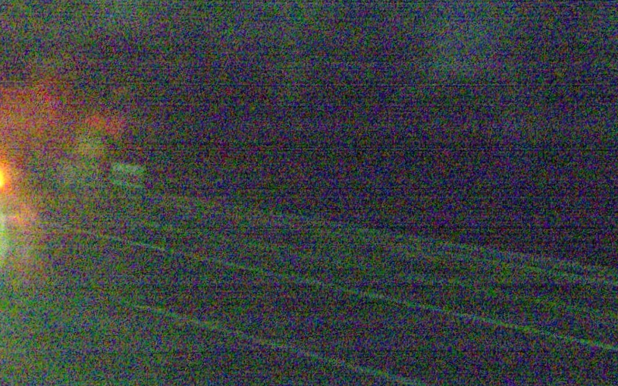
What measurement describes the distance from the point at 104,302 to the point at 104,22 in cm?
2793

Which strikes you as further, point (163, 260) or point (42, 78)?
point (42, 78)

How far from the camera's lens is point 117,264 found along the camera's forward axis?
10.9m

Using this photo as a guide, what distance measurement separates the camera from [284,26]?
89.6ft

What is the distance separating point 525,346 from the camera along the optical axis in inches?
325

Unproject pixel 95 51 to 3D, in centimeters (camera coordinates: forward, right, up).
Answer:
(3217, -871, 561)

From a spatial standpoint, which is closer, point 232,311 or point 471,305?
point 232,311

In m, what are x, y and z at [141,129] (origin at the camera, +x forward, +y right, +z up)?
(28.97, -6.19, 2.30)

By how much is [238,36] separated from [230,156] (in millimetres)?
5360

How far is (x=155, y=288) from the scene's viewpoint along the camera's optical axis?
365 inches

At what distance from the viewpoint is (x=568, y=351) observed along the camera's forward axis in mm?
8174

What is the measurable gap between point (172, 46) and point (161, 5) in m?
1.53

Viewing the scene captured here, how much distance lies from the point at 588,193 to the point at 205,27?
15583 millimetres

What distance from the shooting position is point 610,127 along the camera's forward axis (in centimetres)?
1965

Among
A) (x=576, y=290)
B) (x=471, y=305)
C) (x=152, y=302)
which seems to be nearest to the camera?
(x=152, y=302)

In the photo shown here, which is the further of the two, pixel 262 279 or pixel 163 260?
pixel 163 260

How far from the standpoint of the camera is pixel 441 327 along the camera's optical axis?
8829 millimetres

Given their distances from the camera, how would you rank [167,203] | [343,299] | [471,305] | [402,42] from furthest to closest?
[402,42] > [167,203] > [471,305] > [343,299]

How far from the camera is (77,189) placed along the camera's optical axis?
20930 millimetres

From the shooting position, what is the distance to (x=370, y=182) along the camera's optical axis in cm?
2453

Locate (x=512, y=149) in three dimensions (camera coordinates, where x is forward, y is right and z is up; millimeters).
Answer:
(18147, 5077, 1042)

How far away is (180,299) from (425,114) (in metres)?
17.4

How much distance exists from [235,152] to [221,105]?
8.39ft
